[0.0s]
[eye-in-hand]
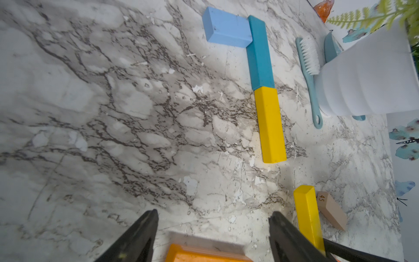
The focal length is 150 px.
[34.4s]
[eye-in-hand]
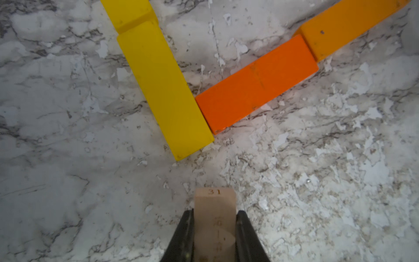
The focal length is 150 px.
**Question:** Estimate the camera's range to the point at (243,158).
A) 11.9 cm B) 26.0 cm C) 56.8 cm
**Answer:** A) 11.9 cm

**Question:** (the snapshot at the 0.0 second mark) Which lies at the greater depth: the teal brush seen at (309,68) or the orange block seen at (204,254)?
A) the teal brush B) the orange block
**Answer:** A) the teal brush

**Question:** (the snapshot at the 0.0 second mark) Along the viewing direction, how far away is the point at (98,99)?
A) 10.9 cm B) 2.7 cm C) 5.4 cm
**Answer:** A) 10.9 cm

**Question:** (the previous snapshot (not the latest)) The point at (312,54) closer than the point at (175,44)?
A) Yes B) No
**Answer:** B) No

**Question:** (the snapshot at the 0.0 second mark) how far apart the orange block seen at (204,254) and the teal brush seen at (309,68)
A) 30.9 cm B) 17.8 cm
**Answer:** A) 30.9 cm

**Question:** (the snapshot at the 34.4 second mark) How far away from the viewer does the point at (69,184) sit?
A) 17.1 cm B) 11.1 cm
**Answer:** B) 11.1 cm

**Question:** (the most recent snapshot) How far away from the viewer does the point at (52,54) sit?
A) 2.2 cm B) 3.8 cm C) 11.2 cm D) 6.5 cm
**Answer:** C) 11.2 cm

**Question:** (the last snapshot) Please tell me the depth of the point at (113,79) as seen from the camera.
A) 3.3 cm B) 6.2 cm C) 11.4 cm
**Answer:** C) 11.4 cm

